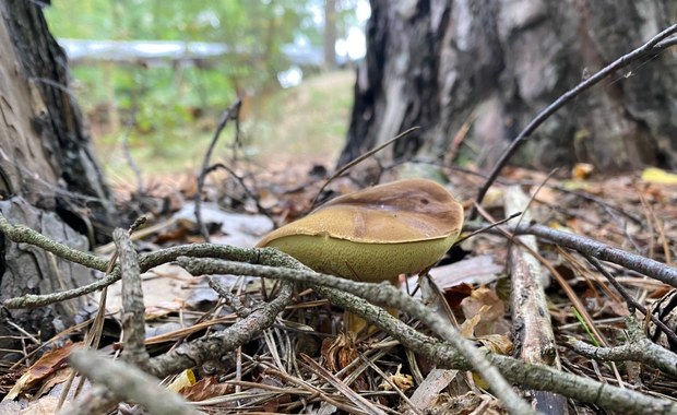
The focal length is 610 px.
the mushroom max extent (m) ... 0.079
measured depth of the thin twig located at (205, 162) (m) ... 0.348
